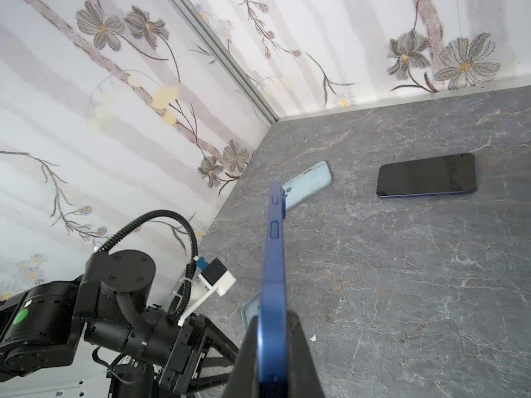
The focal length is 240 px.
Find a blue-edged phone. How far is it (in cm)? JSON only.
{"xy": [439, 174], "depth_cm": 39.9}
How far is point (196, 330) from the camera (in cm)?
31.9
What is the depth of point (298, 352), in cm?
7.4
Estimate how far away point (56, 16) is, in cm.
53.7
